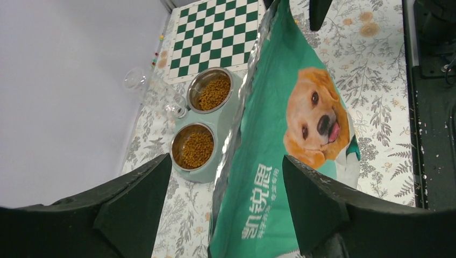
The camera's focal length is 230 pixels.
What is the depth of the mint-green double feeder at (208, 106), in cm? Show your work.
Actual size ≈ 29.4 cm
Edge pixels: (185, 178), (221, 68)
Size in pixels = √((221 − 185)² + (178 − 68)²) = 116 px
Distance from the camera = focal length × actual size ÷ size in pixels = 230 × 29.4 ÷ 116 = 58.3 cm
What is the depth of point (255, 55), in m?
0.168
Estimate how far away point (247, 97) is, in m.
0.163
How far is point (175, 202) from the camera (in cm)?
57.6
